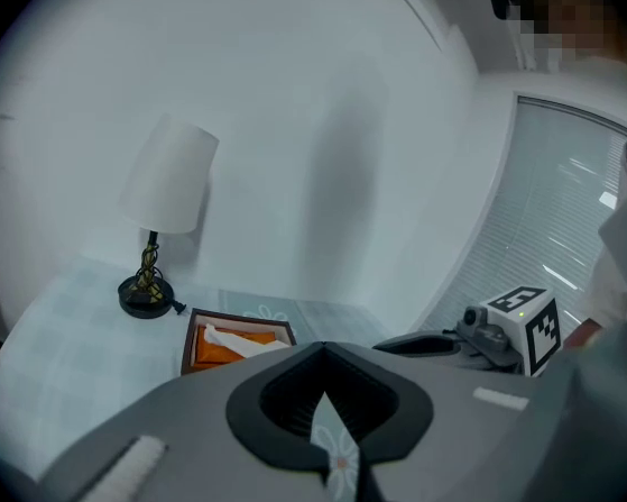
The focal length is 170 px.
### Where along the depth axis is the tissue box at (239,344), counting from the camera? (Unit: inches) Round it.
9 inches.

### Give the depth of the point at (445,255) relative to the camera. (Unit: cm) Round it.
65 centimeters.

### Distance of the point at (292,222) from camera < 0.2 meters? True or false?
False.

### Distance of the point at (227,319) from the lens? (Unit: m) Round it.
0.29 meters.

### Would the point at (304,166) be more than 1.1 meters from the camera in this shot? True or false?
False.

